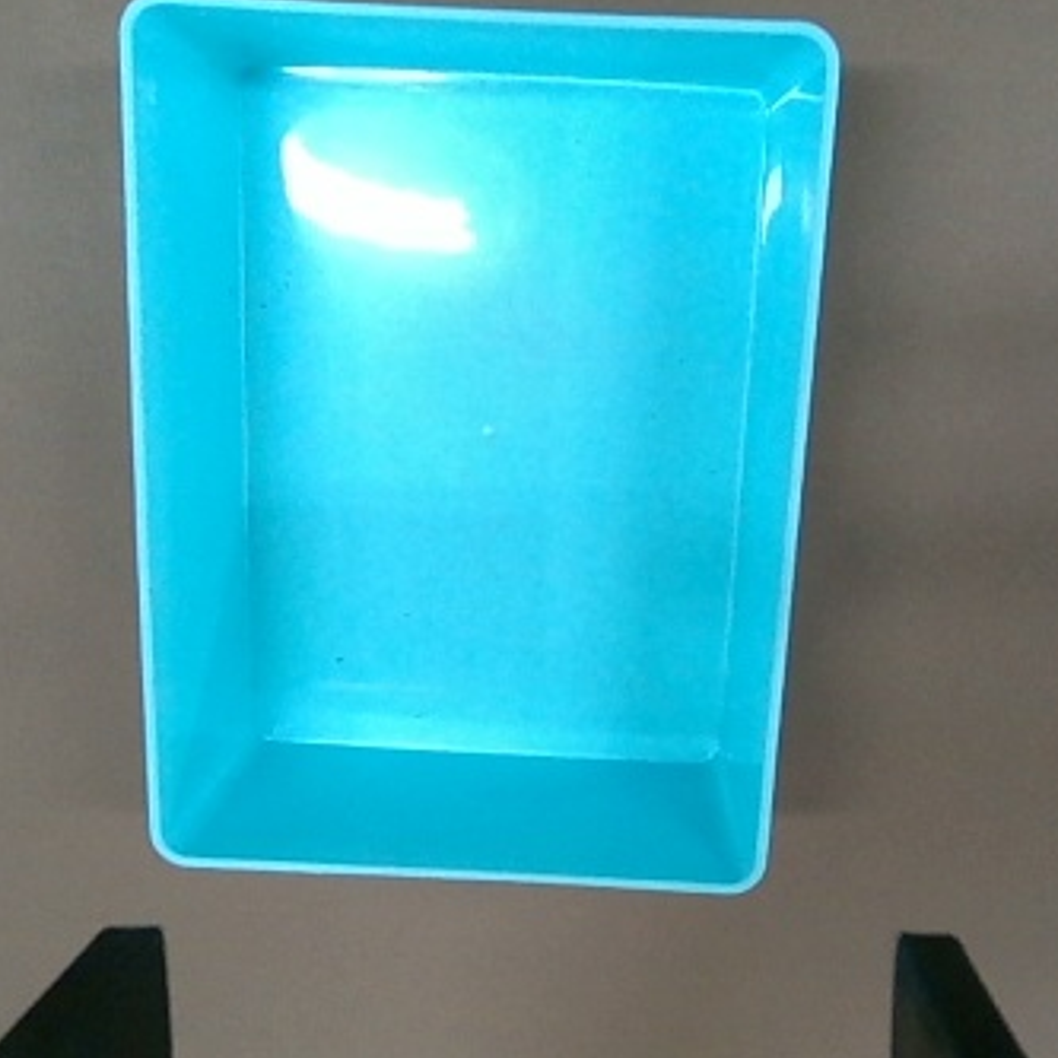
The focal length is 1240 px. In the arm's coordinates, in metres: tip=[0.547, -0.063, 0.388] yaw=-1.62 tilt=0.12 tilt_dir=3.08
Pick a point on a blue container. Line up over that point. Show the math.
Blue container: at (474, 268)
Where the gripper would land: (584, 496)
Error right in the image ≈ -0.045 m
Error up in the image ≈ 0.100 m
Image right, in the arm's axes = (cos(yaw), sin(yaw)) = (cos(-1.62), sin(-1.62)) = (-0.049, -0.999)
Image up, in the arm's axes = (-sin(yaw), cos(yaw)) = (0.999, -0.049)
Move = error right × image right + error up × image up = -0.045 × (-0.049, -0.999) + 0.100 × (0.999, -0.049) = (0.102, 0.040) m
Target = tip + move = (0.547, -0.063) + (0.102, 0.040) = (0.649, -0.023) m
Length of the move = √(0.102² + 0.040²) = 0.110 m
Lined up to begin with (within 0.02 m)? 0.110 ≥ 0.02, so no
